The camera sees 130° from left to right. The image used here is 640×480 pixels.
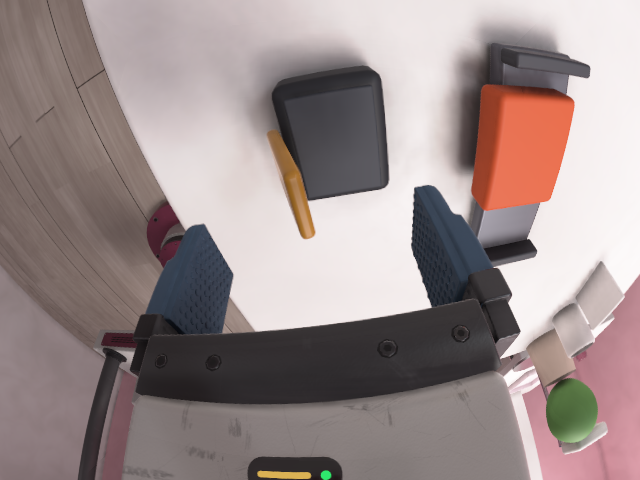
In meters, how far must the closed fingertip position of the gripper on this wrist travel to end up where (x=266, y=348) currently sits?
0.07

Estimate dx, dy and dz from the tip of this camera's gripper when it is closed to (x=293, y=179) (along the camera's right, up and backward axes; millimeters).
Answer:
(-8, 24, 13)

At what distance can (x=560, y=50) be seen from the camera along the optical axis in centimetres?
13.8

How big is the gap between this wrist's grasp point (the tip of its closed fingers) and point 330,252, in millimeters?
164

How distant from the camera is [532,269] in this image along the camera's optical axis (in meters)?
0.34

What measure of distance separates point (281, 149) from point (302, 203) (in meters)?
0.03

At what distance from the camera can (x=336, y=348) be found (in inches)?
2.43

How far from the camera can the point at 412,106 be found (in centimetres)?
18.9

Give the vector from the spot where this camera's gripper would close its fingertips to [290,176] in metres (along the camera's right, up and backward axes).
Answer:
(-0.009, 0.025, 0.014)

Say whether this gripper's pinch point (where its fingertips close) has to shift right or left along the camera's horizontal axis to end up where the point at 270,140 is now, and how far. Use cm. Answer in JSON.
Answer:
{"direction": "left", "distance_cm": 2.5}

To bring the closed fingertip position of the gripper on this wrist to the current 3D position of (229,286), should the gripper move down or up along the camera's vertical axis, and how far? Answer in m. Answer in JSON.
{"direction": "down", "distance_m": 0.026}

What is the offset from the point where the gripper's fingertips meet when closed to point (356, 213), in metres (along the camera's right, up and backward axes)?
(0.038, 0.023, -0.128)

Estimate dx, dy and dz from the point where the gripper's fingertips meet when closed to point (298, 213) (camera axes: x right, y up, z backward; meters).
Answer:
(-0.006, 0.010, 0.001)

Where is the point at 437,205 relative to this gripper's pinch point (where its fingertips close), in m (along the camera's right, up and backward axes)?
(0.049, 0.011, 0.030)

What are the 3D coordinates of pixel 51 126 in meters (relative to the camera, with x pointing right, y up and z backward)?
(-1.221, 0.516, -0.784)

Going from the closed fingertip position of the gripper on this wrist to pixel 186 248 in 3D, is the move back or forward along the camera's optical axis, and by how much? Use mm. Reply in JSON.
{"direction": "back", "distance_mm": 21}

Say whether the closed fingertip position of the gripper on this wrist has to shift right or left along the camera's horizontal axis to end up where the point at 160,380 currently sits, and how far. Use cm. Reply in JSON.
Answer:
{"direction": "left", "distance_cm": 3.9}

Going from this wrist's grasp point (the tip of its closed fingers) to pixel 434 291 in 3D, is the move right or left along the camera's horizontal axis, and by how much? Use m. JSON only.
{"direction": "right", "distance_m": 0.048}
